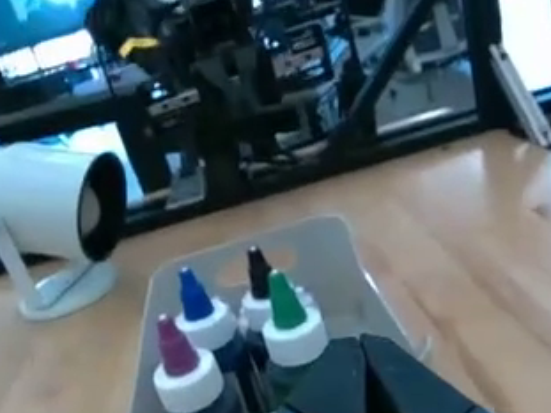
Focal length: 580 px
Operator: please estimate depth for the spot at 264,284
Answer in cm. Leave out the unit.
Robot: 28.3
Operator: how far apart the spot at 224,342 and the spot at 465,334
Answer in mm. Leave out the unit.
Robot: 183
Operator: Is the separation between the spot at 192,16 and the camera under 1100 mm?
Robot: yes
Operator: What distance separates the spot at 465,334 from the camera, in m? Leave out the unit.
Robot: 0.380
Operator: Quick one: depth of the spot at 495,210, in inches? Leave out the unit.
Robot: 21.3
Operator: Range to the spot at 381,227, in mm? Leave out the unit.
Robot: 578
